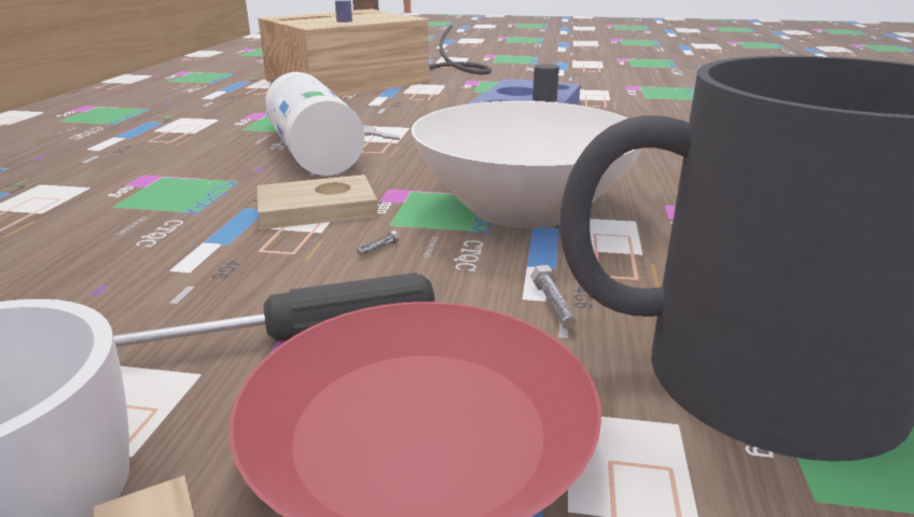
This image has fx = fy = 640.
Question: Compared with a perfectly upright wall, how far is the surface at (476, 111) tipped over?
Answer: 18 degrees

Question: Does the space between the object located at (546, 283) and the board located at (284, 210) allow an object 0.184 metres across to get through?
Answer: no

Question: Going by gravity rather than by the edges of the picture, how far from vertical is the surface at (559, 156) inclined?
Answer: 40 degrees

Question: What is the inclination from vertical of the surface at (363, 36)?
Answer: 0 degrees

